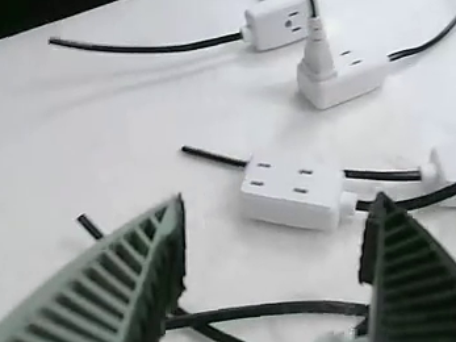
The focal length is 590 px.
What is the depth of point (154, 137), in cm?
35.7
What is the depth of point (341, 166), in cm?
31.7
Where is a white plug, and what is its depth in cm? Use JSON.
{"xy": [330, 79], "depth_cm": 34.9}
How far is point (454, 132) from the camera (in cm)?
32.4
